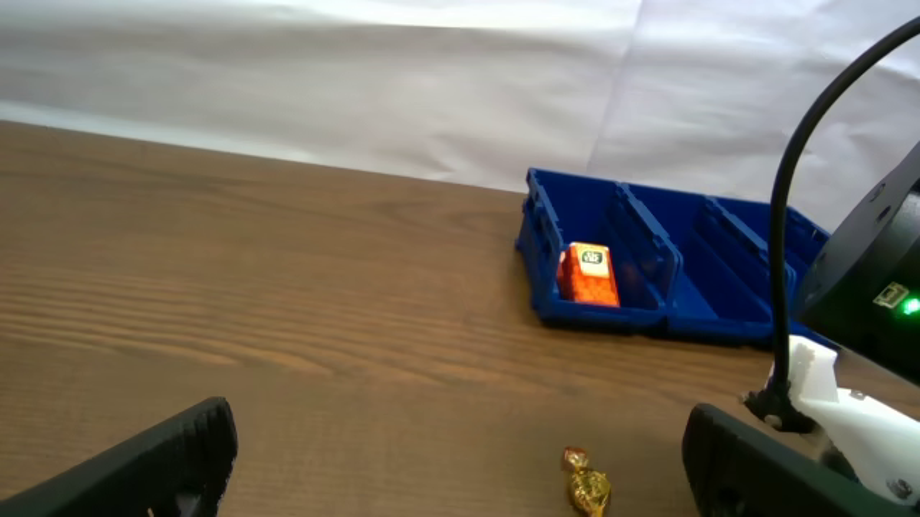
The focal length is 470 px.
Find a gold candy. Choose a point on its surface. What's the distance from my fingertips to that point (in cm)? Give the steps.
Where the fingertips would meet: pixel (451, 432), depth ≈ 9.6 cm
Gold candy: pixel (585, 481), depth ≈ 26.3 cm
Forward = object depth − fingertip depth = 26.3 − 9.6 = 16.7 cm
Right of the fingertips ≈ 7.7 cm
Down from the fingertips ≈ 9.0 cm
Total distance = √(forward² + right² + down²) = √(16.7² + 7.7² + 9.0²) = 20.5 cm
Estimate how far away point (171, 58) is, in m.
0.543
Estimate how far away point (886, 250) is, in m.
0.133
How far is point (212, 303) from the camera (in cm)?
35.8
